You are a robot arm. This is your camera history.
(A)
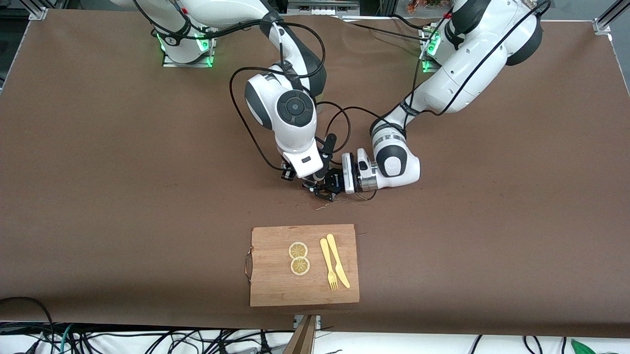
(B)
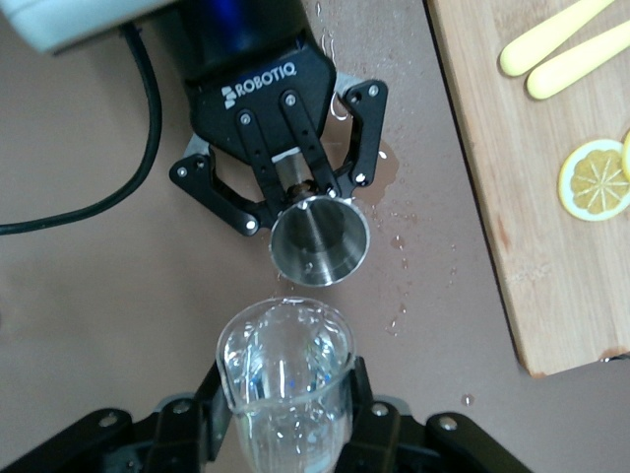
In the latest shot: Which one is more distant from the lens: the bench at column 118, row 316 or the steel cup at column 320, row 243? The bench is the farther one.
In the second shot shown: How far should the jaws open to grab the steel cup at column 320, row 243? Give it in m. That'd be about 0.045m.
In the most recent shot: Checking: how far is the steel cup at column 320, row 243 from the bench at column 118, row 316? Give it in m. Estimated: 0.233m.
